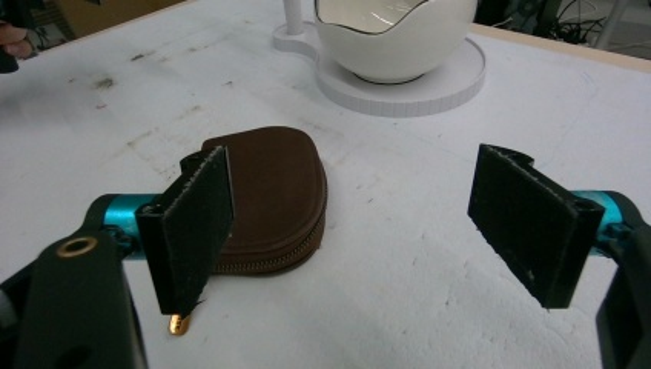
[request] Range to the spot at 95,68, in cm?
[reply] 41.6 cm
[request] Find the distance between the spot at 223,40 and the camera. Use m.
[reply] 0.438 m
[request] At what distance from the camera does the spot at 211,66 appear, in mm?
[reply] 388 mm
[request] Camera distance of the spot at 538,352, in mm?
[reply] 150 mm
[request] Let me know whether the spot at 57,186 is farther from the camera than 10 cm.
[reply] yes
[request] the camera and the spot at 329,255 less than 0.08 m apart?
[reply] no
